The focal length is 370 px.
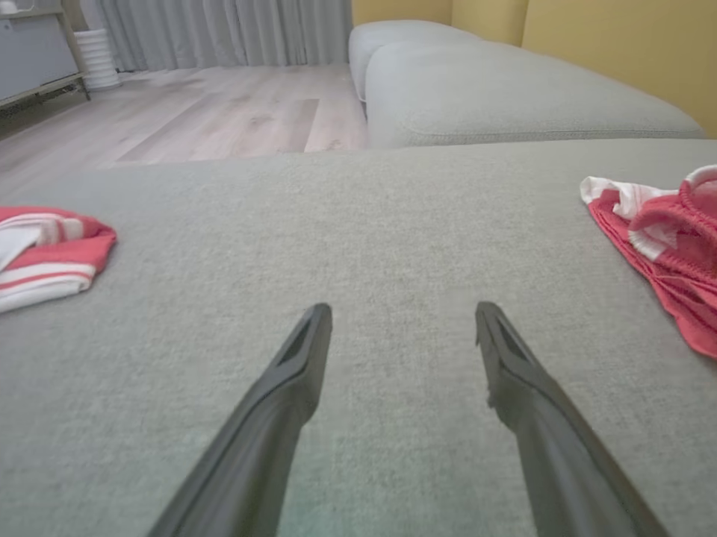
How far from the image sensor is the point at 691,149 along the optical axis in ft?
1.067

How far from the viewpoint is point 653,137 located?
537mm

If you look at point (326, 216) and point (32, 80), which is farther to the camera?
point (32, 80)

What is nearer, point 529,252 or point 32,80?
point 529,252

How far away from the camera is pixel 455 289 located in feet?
0.591

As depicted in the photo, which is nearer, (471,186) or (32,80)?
(471,186)

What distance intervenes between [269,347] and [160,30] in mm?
3922

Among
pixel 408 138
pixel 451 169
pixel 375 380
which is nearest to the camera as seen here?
pixel 375 380

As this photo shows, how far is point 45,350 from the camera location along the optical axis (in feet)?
0.583

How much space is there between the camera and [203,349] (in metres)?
0.168

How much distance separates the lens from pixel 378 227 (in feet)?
0.764

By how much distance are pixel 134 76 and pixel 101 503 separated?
3.789 m

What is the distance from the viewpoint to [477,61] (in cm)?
84.3

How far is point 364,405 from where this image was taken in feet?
0.455

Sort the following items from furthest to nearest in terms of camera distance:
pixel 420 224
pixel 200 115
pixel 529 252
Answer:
pixel 200 115, pixel 420 224, pixel 529 252

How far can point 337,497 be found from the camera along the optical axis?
11.6 centimetres

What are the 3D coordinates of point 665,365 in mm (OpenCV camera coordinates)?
(129, 41, 135)

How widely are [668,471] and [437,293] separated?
0.373 ft

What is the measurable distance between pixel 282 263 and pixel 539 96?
0.598m

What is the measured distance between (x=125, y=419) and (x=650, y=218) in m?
0.261

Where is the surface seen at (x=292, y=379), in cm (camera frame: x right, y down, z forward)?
(-1.4, 2.4, 8.0)

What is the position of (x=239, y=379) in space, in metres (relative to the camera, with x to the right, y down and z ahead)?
(-0.048, 0.046, 0.153)

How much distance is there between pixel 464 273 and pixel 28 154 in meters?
2.125
